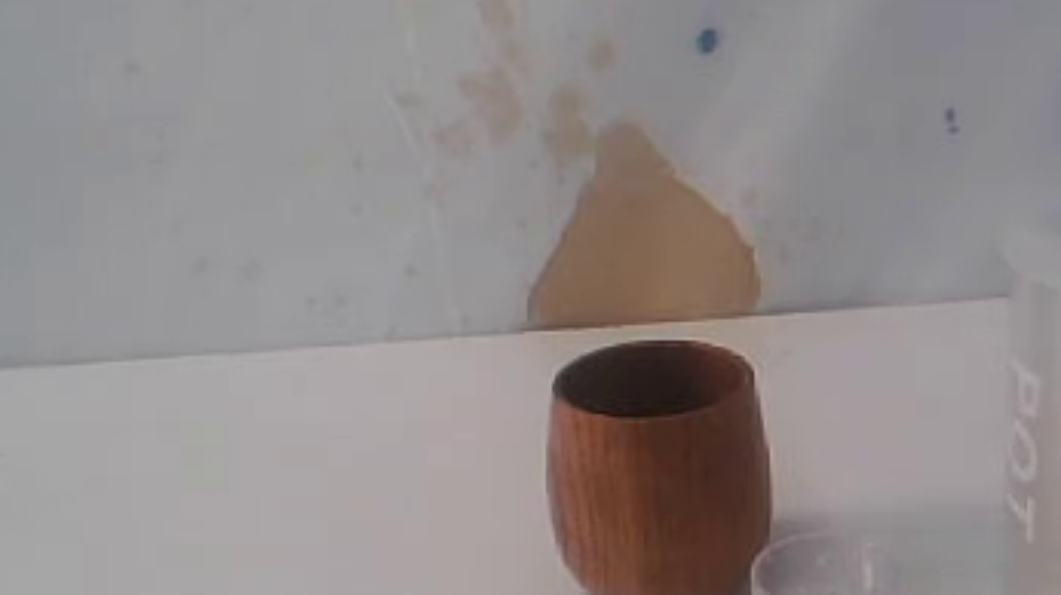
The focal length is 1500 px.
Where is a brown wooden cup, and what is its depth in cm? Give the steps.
Location: (660, 495)
Edges: (550, 478), (768, 478)
Apparent size = 768 − 550 = 218 px
Real size ≈ 7.3 cm
Depth = focal length × real size / apparent size = 1500 × 7.3 / 218 = 50.2 cm
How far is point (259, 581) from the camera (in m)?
0.545
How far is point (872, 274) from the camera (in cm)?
76.6
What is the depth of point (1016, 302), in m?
0.443
